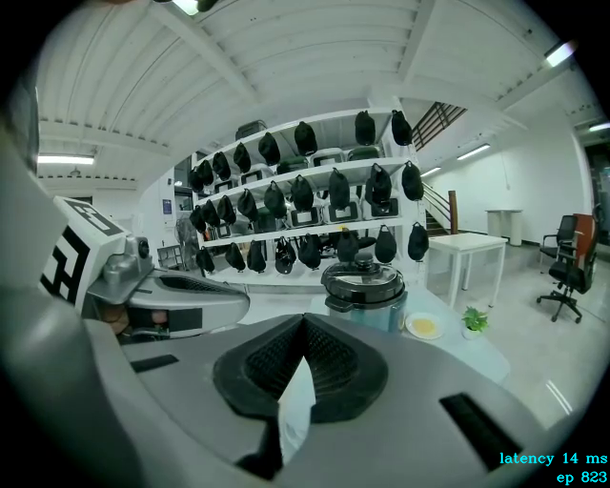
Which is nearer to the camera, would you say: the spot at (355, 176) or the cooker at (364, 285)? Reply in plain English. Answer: The cooker at (364, 285), by the look of it.
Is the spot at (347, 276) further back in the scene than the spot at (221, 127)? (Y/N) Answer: N
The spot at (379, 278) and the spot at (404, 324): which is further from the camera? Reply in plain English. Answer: The spot at (404, 324) is the farther one.
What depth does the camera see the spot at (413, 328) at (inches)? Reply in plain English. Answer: Its depth is about 15.5 in.
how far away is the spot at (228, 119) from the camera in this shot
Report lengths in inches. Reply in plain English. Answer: Around 60.6 in.
